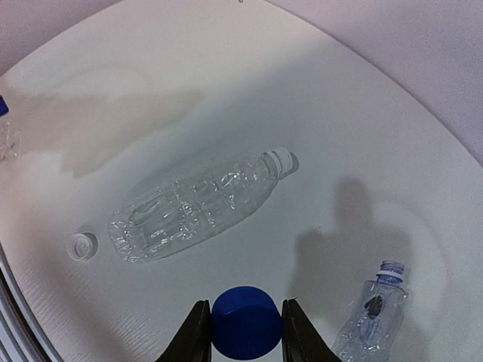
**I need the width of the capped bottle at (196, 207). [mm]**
80 mm.

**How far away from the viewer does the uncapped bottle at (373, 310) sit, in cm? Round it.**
25 cm.

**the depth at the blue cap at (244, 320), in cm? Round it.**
8 cm.

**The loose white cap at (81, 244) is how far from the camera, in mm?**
257 mm.

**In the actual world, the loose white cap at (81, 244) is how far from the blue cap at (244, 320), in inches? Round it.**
10 in.

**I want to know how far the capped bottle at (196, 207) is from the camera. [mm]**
263 mm.

